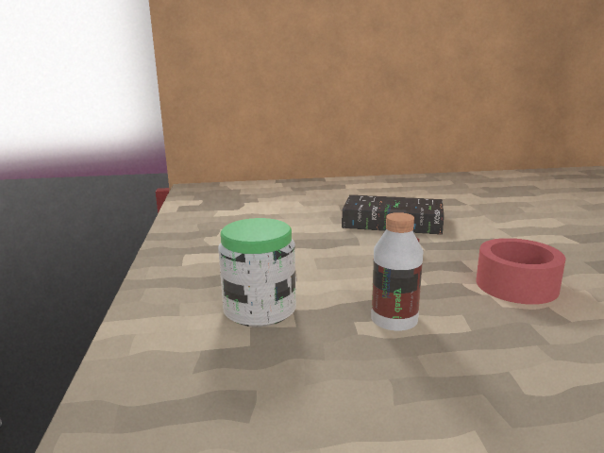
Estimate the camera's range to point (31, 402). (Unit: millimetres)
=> 1809 millimetres.
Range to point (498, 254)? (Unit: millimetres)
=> 680 millimetres.
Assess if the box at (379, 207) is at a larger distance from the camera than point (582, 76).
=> No.
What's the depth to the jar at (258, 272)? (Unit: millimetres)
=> 539 millimetres.
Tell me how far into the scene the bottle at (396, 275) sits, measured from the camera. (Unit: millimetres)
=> 534 millimetres.
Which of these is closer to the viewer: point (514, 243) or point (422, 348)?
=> Point (422, 348).
